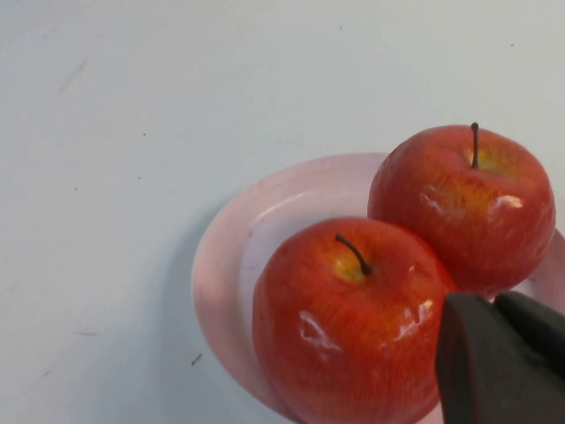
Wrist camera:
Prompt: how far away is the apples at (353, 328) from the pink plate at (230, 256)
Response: Looks like 12.5 cm.

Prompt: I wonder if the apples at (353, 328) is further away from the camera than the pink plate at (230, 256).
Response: no

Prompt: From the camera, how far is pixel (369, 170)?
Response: 32.4 cm, roughly.

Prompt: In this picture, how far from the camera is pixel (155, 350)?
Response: It's 25.3 cm away.

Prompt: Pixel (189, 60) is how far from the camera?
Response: Pixel (189, 60) sits about 47.4 cm away.

